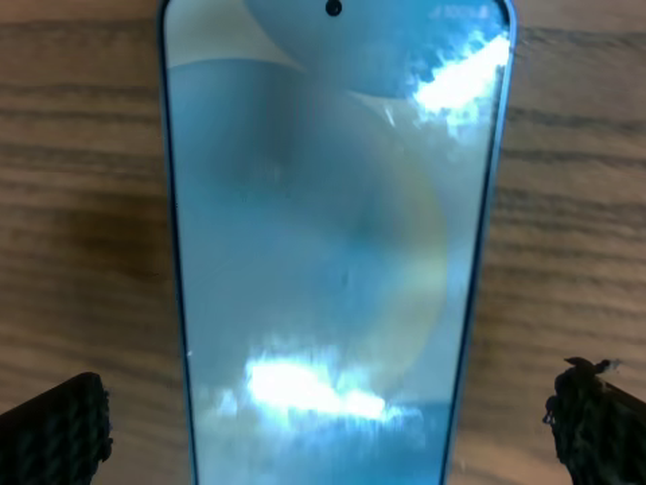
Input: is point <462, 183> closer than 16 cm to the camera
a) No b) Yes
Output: b)
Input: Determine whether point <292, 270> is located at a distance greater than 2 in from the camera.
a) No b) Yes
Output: b)
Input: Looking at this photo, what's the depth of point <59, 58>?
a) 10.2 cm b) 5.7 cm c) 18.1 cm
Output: a)
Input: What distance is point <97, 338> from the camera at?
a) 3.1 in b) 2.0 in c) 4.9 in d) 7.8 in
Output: c)
